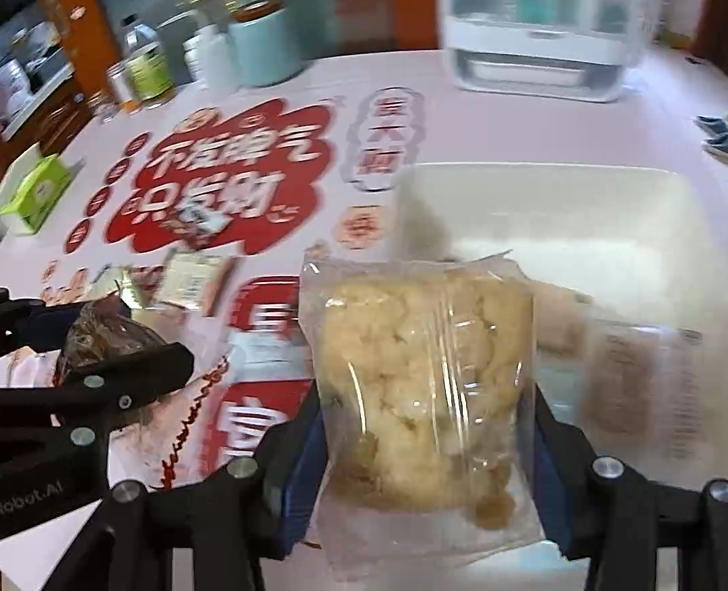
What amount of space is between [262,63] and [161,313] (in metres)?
0.426

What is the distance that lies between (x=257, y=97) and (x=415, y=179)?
42.0cm

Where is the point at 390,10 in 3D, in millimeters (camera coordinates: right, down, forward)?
(28, -478, 572)

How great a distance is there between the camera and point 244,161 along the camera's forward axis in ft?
1.607

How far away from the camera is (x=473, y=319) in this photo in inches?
3.89

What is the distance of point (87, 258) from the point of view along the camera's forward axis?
1.505 feet

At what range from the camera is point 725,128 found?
1.313 meters

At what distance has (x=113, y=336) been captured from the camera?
0.468 feet

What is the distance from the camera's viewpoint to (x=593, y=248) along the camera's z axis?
1.059ft

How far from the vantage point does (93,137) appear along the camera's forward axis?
0.679m

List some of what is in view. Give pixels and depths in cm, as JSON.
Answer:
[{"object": "white bin", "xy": [679, 220], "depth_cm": 25.7}]

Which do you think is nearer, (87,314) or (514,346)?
(514,346)

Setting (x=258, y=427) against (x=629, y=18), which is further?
(x=629, y=18)

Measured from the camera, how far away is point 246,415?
308mm

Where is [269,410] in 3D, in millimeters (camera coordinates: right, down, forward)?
(-75, 89, 306)

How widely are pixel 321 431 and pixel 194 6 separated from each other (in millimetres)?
829

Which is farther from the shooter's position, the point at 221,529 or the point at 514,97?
the point at 514,97

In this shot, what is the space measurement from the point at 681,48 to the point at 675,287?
3.136m
